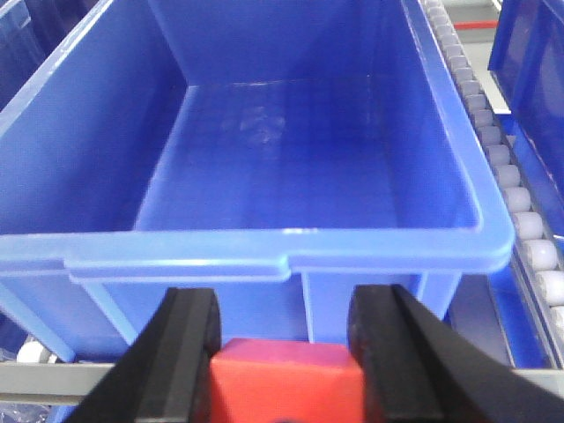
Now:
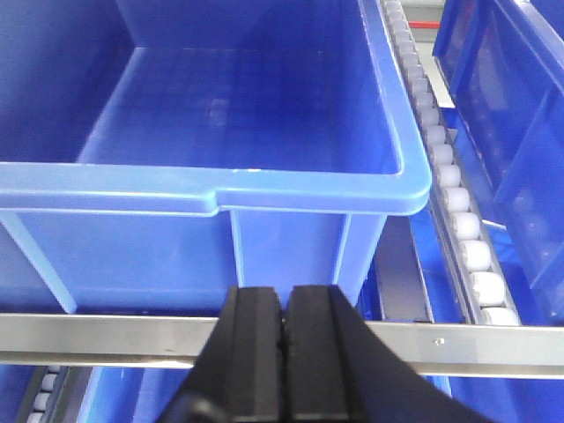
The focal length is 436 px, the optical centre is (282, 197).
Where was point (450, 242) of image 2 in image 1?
[525, 273]
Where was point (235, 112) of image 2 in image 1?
[288, 145]
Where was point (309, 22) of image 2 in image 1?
[357, 48]
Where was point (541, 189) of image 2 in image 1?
out of view
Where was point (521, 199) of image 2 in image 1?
out of view
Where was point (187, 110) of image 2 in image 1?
[241, 146]
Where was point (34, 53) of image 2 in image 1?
[99, 107]
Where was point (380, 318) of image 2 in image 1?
hidden
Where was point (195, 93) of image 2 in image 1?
[247, 128]
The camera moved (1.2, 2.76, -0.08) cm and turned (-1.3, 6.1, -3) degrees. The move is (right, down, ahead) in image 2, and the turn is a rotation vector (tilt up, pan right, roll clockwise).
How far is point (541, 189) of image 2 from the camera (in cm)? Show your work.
Same point in image 1: out of view, so can't triangulate
Depth ≈ 37.1 cm
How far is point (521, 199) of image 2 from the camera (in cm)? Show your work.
Same point in image 1: out of view, so can't triangulate
Depth ≈ 40.3 cm
